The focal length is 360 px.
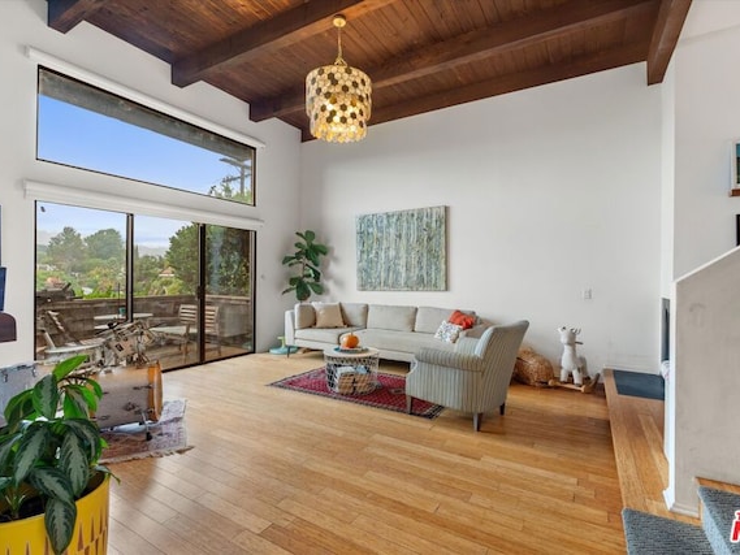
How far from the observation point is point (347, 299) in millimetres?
6337

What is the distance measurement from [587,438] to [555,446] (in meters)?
0.34

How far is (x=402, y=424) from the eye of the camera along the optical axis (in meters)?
3.14

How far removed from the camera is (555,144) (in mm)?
4652

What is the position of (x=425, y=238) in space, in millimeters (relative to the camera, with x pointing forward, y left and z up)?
(5507, -850, 590)

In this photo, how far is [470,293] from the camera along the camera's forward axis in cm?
518

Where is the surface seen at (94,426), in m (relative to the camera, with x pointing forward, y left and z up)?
(1.18, 0.88, -0.48)

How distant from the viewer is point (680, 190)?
131 inches

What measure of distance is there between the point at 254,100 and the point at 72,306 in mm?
3809

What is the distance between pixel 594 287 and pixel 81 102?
20.5 ft

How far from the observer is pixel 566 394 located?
3953mm

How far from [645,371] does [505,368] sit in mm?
2249

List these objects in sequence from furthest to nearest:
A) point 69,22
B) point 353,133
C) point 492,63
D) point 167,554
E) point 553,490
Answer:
point 492,63 > point 69,22 > point 353,133 > point 553,490 > point 167,554

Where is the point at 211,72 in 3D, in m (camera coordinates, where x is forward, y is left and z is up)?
(4.43, 1.91, 2.47)

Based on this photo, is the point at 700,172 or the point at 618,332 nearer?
the point at 700,172

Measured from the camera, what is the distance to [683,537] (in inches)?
60.4

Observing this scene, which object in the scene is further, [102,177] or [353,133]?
[102,177]

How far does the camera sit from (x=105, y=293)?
4.26m

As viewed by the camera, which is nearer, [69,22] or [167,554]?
[167,554]

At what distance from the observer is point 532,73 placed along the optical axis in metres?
4.72

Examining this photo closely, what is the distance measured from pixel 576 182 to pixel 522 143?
89 cm

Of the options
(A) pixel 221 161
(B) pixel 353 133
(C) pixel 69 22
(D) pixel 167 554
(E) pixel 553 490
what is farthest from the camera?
(A) pixel 221 161

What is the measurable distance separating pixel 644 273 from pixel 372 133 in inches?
172
